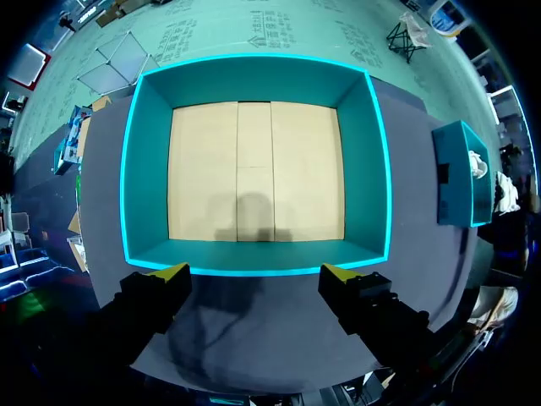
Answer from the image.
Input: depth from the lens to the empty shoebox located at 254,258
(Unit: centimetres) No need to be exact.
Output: The depth is 24 centimetres.
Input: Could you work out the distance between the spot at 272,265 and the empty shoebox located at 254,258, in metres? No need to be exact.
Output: 0.03 metres or so.
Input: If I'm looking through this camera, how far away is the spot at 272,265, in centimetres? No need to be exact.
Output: The spot at 272,265 sits about 21 centimetres away.
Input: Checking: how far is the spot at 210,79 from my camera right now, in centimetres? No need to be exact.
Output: Around 23 centimetres.
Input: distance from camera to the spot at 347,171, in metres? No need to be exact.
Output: About 0.32 metres from the camera.
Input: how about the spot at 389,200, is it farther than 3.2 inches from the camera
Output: Yes
